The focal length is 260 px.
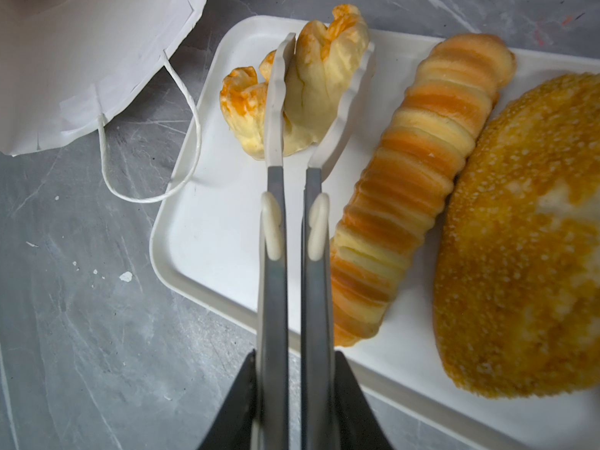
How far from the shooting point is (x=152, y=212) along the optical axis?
0.757ft

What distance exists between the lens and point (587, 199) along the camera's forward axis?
0.111m

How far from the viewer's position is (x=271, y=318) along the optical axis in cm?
7.5

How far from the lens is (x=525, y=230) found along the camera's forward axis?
118mm

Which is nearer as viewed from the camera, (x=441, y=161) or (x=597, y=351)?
(x=597, y=351)

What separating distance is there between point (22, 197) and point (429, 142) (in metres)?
0.392

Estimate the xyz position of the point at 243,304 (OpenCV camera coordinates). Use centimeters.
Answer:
(-4.3, 5.7, 19.9)

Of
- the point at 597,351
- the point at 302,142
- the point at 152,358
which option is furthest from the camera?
the point at 152,358

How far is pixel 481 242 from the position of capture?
133mm

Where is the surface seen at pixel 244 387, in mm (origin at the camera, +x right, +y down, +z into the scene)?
(-14, 40, 68)

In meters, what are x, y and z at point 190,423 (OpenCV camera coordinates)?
(-0.085, 0.144, 0.201)

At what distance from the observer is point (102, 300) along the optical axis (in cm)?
23.2

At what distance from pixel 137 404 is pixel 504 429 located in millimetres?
261

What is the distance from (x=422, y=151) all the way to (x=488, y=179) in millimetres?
35

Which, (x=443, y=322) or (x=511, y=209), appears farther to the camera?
(x=443, y=322)

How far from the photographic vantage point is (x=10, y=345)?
0.251 meters

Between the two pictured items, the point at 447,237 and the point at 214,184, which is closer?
the point at 447,237

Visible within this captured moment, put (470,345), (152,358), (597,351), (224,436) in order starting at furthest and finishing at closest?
(152,358)
(470,345)
(597,351)
(224,436)

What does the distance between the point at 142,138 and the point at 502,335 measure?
30.0cm

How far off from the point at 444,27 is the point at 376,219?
0.501ft

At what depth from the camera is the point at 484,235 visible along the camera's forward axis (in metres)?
0.132

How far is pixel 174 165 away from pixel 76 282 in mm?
143

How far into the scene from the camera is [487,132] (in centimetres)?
15.1
